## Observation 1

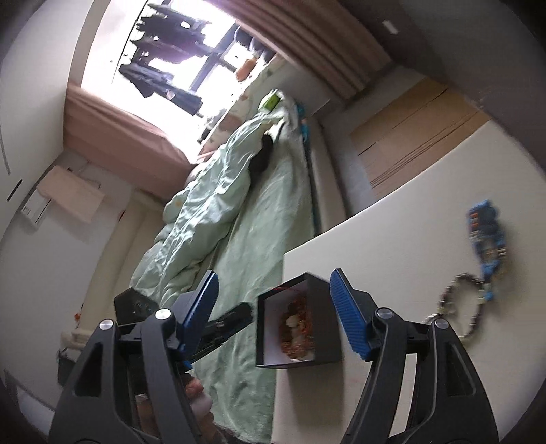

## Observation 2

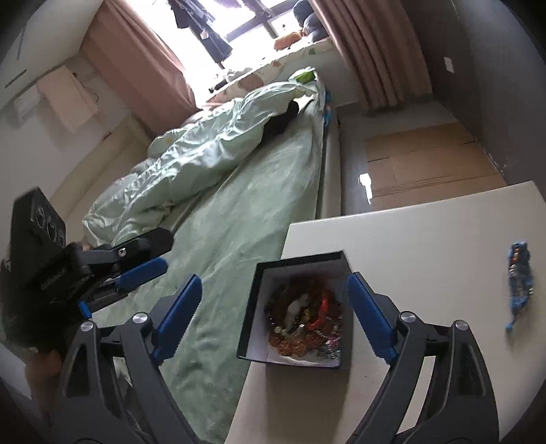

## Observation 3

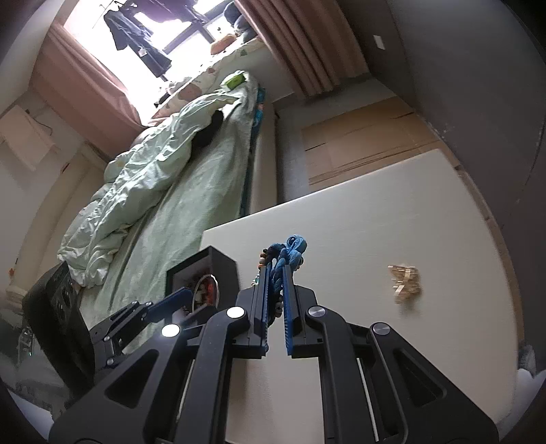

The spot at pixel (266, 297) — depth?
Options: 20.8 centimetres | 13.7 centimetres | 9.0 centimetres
9.0 centimetres
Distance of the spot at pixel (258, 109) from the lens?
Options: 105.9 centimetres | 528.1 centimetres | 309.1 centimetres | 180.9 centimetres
105.9 centimetres
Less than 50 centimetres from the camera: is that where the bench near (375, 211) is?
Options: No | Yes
Yes
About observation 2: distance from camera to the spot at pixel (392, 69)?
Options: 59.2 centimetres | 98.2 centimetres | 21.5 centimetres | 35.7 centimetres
98.2 centimetres
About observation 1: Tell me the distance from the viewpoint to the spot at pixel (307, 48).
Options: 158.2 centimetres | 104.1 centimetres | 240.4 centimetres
104.1 centimetres
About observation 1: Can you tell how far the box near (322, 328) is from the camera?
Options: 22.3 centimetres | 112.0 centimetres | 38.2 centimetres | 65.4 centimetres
22.3 centimetres
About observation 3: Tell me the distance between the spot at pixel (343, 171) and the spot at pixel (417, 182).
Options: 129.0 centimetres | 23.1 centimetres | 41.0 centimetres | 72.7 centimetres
72.7 centimetres
